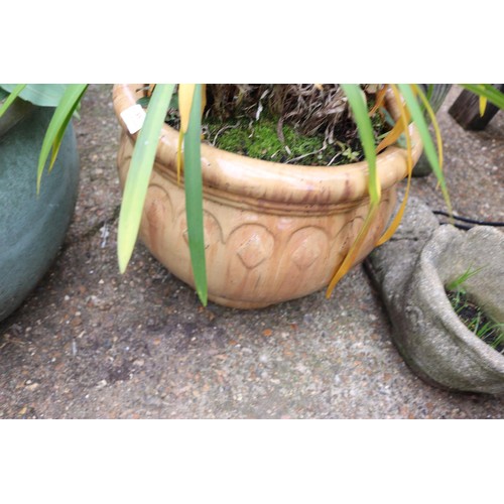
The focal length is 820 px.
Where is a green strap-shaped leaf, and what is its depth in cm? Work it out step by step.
Pixel: (196, 197)
Endpoints: (196, 86), (204, 305)
Size in pixels = sqrt((204 - 196)^2 + (305 - 86)^2) = 219 px
True size: about 27.0 cm
Depth = focal length * true size / size in pixels = 820 * 27.0 / 219 = 101.1 cm
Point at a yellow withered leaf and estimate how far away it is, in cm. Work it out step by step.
Pixel: (408, 166)
Endpoints: (388, 239), (396, 88)
Size in pixels = sqrt((396 - 388)^2 + (239 - 88)^2) = 151 px
True size: about 23.1 cm
Depth = focal length * true size / size in pixels = 820 * 23.1 / 151 = 125.4 cm
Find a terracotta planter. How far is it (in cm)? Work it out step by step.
Pixel: (259, 217)
Endpoints: (123, 183), (383, 229)
Size in pixels = sqrt((383 - 123)^2 + (229 - 183)^2) = 264 px
True size: about 38.0 cm
Depth = focal length * true size / size in pixels = 820 * 38.0 / 264 = 118.0 cm
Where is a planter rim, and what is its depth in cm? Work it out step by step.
Pixel: (270, 171)
Endpoints: (125, 132), (397, 180)
Size in pixels = sqrt((397 - 125)^2 + (180 - 132)^2) = 276 px
True size: about 37.7 cm
Depth = focal length * true size / size in pixels = 820 * 37.7 / 276 = 112.0 cm
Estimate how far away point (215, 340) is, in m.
1.40
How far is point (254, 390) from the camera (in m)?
1.35
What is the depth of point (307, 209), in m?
1.16
